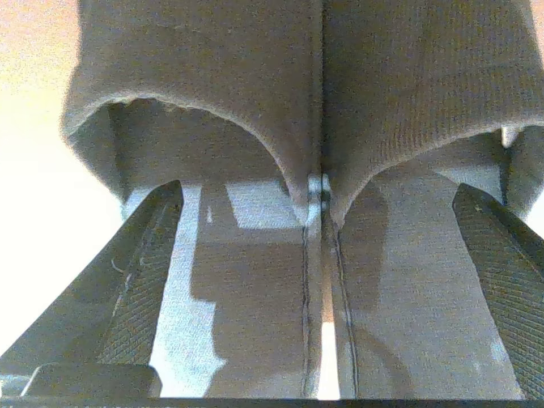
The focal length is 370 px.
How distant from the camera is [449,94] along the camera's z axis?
0.116m

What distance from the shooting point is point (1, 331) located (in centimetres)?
16.0

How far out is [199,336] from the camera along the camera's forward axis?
161 mm

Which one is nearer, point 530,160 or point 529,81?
point 529,81

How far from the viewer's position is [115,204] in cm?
16.6

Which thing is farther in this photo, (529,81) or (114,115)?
(114,115)

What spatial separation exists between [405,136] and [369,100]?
28 millimetres

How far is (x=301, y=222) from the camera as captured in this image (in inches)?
6.48

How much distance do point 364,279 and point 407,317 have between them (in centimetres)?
2.5

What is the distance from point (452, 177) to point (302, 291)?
0.293 feet

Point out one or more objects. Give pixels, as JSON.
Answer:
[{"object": "slippers", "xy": [321, 85]}]

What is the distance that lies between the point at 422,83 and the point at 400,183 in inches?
2.26

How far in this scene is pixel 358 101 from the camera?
146 mm

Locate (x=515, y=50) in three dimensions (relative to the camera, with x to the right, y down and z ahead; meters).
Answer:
(0.079, -0.050, 0.112)

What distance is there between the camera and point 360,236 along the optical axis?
0.167m

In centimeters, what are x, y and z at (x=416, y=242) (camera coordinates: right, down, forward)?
(6.7, 1.8, 16.4)

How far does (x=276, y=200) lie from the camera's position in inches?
6.52
